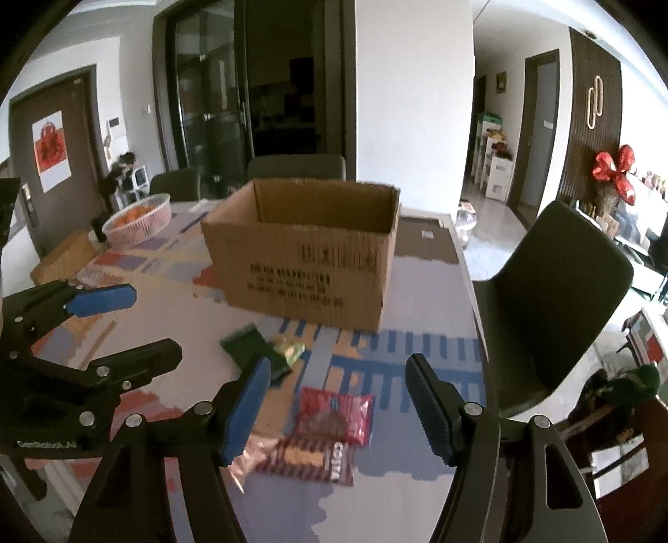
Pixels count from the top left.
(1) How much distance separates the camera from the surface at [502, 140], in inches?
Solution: Maybe 102.4 inches.
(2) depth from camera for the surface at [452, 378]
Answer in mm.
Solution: Roughly 276 millimetres from the viewpoint.
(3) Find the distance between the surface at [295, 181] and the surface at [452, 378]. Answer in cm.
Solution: Around 35.2 centimetres.
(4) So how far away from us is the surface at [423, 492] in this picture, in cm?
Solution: 17.7 centimetres or so.
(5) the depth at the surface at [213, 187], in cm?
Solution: The depth is 178.3 centimetres.
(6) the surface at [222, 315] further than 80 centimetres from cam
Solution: no
